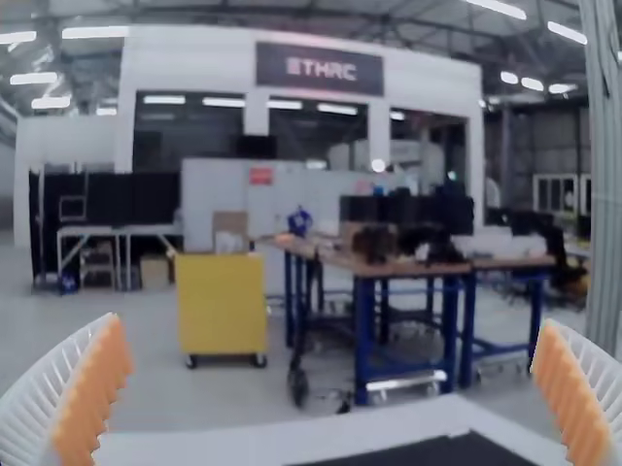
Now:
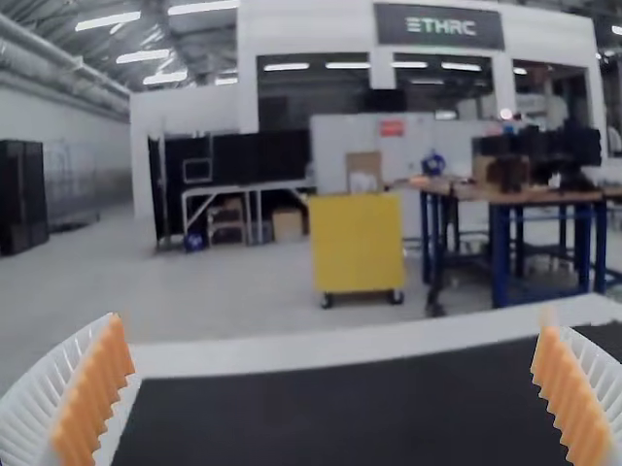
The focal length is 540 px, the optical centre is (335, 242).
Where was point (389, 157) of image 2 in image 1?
[256, 208]
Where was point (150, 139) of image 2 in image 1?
[31, 173]
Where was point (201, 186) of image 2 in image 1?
[76, 225]
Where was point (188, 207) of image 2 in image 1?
[62, 246]
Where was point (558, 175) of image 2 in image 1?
[426, 245]
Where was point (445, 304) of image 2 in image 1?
[308, 370]
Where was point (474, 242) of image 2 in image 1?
[339, 302]
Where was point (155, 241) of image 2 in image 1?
[32, 278]
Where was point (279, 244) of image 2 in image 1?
[146, 291]
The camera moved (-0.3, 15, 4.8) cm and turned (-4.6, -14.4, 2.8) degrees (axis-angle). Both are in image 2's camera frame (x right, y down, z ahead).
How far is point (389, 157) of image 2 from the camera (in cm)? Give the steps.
Same point in image 1: (256, 208)
Lens distortion: small
With the camera's turn undone = (256, 208) rotated by (4.6, 14.4, -2.8) degrees = (390, 165)
Parallax in y = 165 - 157 = 8 px, too small to triangulate
Depth ≈ 667.9 cm
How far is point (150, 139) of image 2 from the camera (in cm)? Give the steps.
Same point in image 1: (31, 173)
Lens distortion: too large to triangulate
Depth ≈ 675.5 cm
